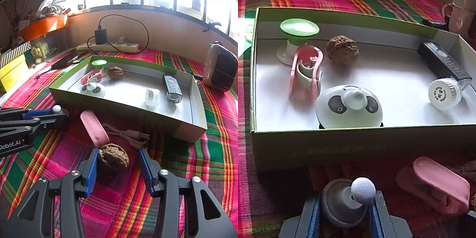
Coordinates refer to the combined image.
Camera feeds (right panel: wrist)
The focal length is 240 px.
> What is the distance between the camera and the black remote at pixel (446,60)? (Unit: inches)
8.9 inches
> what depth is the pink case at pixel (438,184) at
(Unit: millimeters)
125 millimeters
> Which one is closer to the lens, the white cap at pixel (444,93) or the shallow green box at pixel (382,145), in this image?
The shallow green box
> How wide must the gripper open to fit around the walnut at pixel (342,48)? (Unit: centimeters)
2.9 centimeters
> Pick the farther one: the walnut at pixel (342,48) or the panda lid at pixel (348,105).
The walnut
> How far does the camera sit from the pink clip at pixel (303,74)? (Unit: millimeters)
170 millimeters
